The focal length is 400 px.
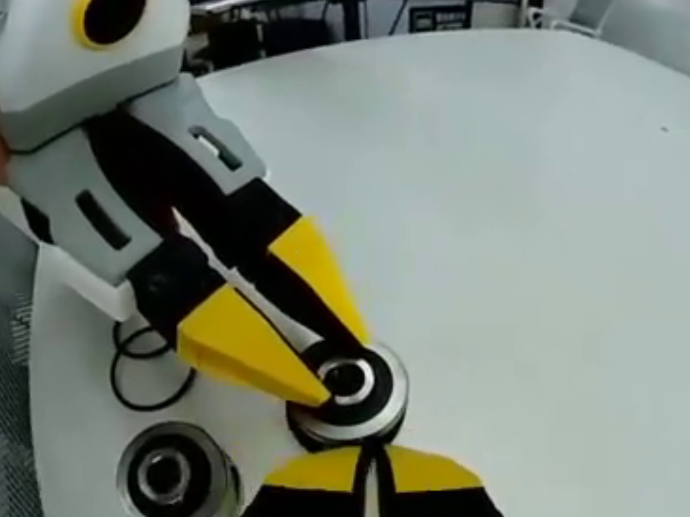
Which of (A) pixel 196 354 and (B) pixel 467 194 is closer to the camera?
(A) pixel 196 354

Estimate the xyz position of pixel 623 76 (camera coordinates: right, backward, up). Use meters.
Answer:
(0.472, -0.509, 0.315)

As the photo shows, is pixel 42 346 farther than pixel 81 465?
Yes

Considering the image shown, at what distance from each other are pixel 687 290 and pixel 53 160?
298 mm

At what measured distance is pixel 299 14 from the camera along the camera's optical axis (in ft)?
7.357

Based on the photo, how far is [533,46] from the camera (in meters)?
0.628

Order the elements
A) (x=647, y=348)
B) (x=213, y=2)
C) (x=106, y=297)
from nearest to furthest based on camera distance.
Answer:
(x=106, y=297) → (x=647, y=348) → (x=213, y=2)

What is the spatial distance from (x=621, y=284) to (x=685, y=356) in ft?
0.176

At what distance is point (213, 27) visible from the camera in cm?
295.3

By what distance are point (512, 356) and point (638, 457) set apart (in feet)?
0.231

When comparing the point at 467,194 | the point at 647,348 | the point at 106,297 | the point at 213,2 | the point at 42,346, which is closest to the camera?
the point at 106,297

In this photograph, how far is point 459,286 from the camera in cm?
18.3

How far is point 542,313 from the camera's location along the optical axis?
16.6 centimetres

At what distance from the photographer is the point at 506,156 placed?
0.276 m

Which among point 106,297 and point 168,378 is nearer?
point 106,297

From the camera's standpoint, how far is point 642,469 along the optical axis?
104 millimetres

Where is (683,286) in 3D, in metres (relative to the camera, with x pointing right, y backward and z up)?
(0.191, -0.167, -0.017)

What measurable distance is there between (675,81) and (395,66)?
24.73 inches

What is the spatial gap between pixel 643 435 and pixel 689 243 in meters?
0.158

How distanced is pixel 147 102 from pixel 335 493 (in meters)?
0.138

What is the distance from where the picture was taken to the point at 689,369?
0.130 m

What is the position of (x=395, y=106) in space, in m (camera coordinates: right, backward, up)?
(0.047, -0.359, 0.145)

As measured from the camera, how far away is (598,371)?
139 millimetres
